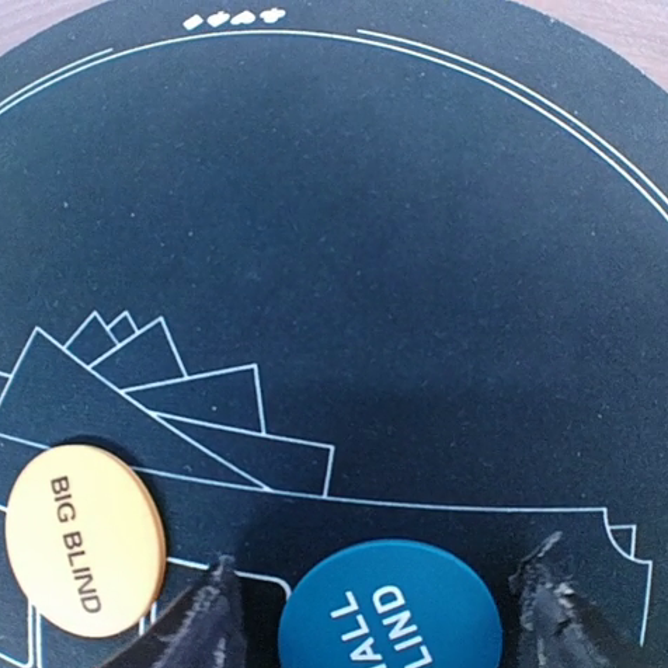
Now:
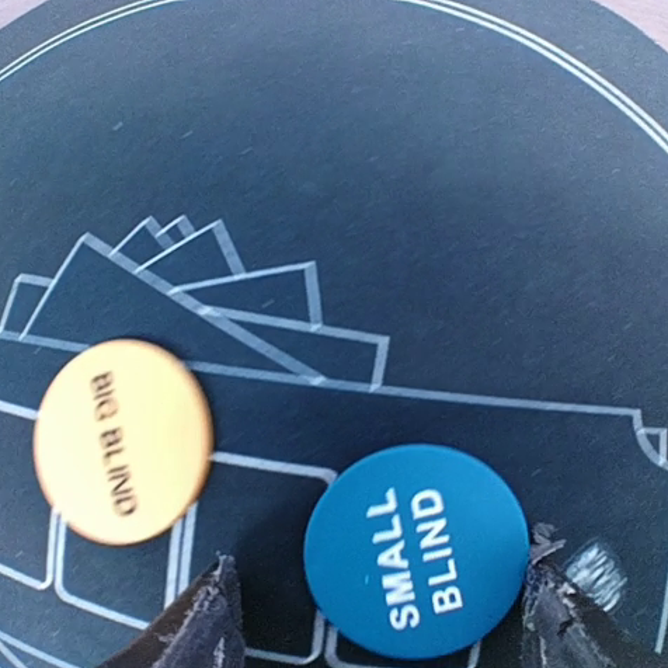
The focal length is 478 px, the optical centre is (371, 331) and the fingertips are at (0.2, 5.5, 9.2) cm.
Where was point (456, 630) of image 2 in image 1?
out of view
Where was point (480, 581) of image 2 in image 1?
out of view
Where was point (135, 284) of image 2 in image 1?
[87, 382]
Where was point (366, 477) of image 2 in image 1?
[329, 577]
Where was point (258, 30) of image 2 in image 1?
[206, 88]
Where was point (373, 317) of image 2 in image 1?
[322, 423]
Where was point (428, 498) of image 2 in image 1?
[389, 593]
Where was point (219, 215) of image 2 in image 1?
[163, 310]
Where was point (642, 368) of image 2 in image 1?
[613, 461]
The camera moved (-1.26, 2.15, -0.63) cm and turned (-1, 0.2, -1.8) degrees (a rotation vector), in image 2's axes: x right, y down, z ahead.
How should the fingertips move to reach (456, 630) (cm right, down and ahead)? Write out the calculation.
In image 1: out of view, so can't triangulate
Estimated depth ≈ 8.5 cm
Right of the camera ≈ 1.8 cm
Down from the camera ≈ 6.3 cm
From the fingertips = (right, down, depth) - fingertips = (1.8, 6.3, 8.5) - (0.2, 5.5, 9.2) = (1.6, 0.8, -0.7) cm
Between the fingers? yes
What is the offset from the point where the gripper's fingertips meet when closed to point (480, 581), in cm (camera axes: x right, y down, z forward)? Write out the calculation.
In image 1: out of view, so can't triangulate
Estimated depth ≈ 8.8 cm
Right of the camera ≈ 2.3 cm
Down from the camera ≈ 5.2 cm
From the fingertips = (right, down, depth) - fingertips = (2.3, 5.2, 8.8) - (0.2, 5.5, 9.2) = (2.1, -0.3, -0.4) cm
Between the fingers? maybe
